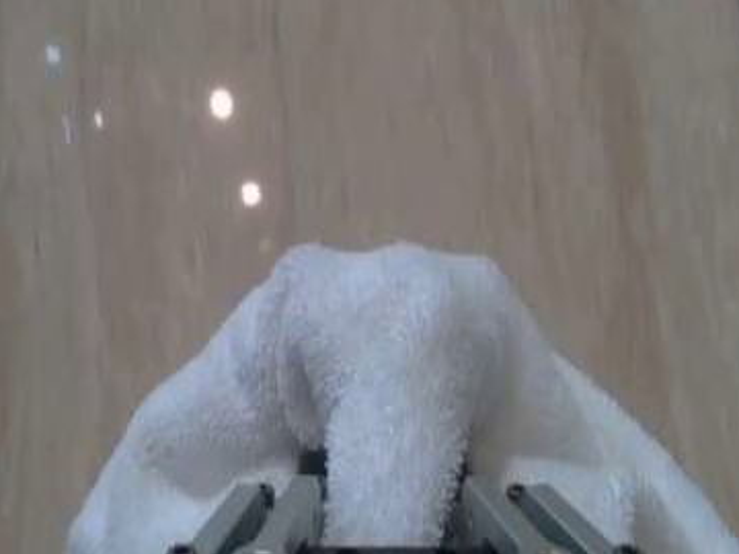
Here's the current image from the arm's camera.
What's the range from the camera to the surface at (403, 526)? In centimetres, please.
I'd say 16.7 centimetres.

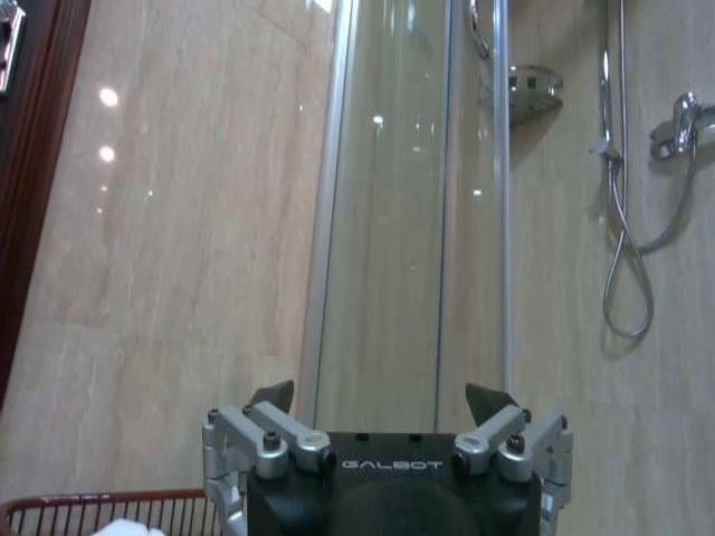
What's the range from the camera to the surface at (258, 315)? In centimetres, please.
I'd say 74.9 centimetres.

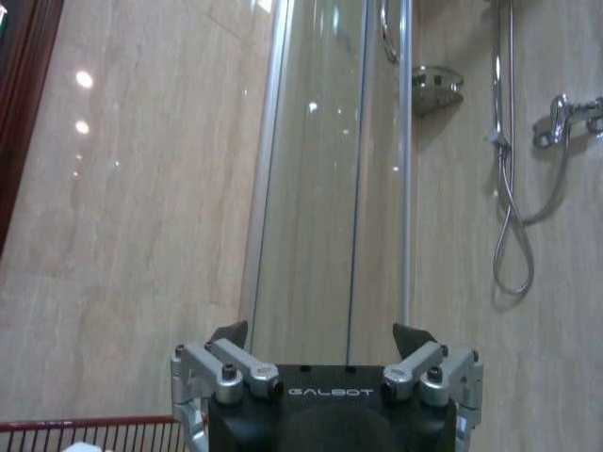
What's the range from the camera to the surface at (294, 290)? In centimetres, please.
I'd say 71.6 centimetres.

